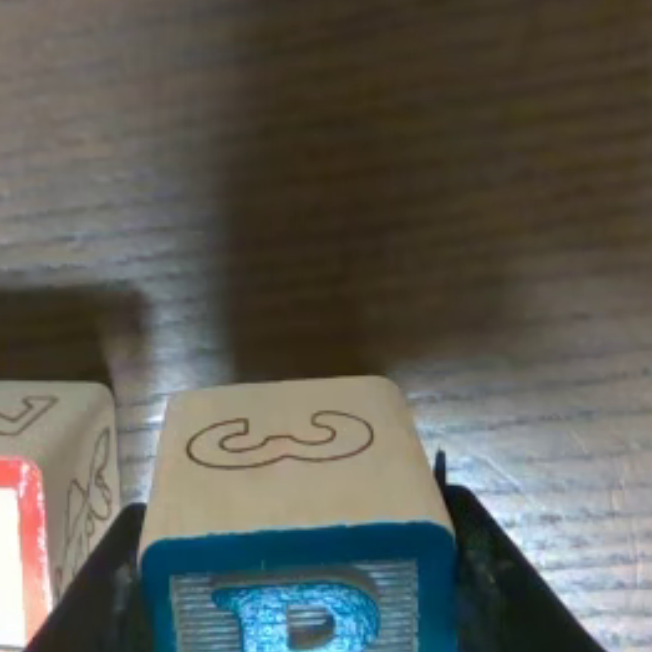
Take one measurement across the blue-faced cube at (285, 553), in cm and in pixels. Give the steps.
Actual size: about 2.8 cm
Edge pixels: (140, 553), (454, 553)
Size in the image = 454 - 140 = 314 px
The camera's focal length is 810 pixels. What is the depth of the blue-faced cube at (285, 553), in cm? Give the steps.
Depth = focal length * actual size / size in the image = 810 * 2.8 / 314 = 7.2 cm
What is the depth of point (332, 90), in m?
0.115
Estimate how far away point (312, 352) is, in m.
0.122
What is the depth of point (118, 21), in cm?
11.6
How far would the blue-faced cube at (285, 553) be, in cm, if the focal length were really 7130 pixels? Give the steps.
Depth = focal length * actual size / size in the image = 7130 * 2.8 / 314 = 63.6 cm
